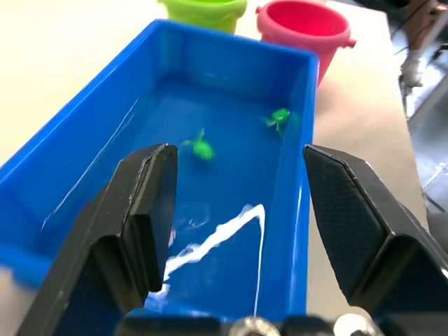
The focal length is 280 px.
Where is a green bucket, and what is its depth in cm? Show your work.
Pixel: (213, 14)
Edge pixels: (169, 16), (240, 16)
Apparent size = 240 - 169 = 71 px
Real size ≈ 9.0 cm
Depth = focal length * real size / apparent size = 280 * 9.0 / 71 = 35.5 cm
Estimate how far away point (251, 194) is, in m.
0.241
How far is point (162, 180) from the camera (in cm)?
7.0
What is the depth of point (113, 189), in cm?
6.3
